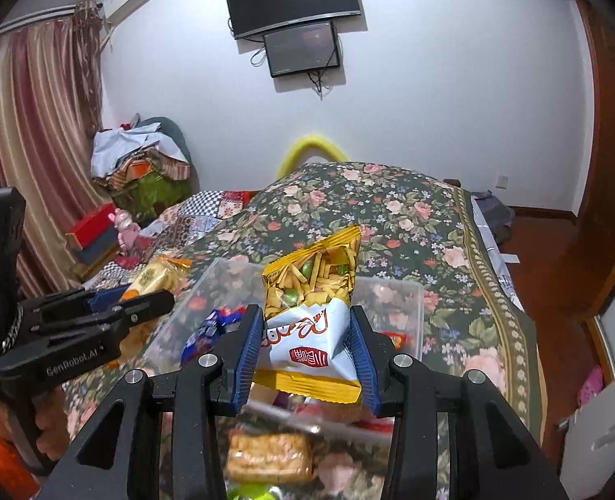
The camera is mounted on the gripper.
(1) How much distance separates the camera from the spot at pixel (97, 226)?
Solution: The spot at pixel (97, 226) sits about 88.0 centimeters away.
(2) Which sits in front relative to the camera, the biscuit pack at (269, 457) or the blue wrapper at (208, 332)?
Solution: The biscuit pack is closer.
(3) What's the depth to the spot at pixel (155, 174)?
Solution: Roughly 139.5 centimeters.
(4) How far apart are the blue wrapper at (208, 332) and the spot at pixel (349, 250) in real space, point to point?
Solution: Approximately 17.4 centimeters.
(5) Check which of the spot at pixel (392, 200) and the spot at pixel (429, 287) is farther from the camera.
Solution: That's the spot at pixel (392, 200).
